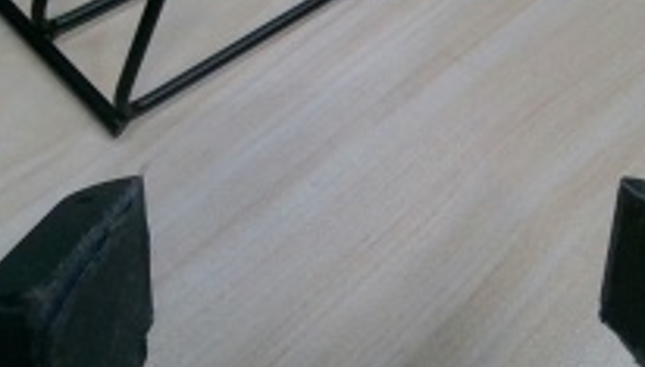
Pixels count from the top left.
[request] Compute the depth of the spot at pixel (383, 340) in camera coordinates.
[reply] 14.4 cm.
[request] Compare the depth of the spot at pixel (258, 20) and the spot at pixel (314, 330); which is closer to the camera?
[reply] The spot at pixel (314, 330).
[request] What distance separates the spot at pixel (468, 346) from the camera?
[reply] 14.6 cm.
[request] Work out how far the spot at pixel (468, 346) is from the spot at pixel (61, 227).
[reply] 9.4 cm.
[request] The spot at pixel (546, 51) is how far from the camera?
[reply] 19.5 cm.
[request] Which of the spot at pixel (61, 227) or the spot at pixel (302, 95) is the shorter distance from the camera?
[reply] The spot at pixel (61, 227).
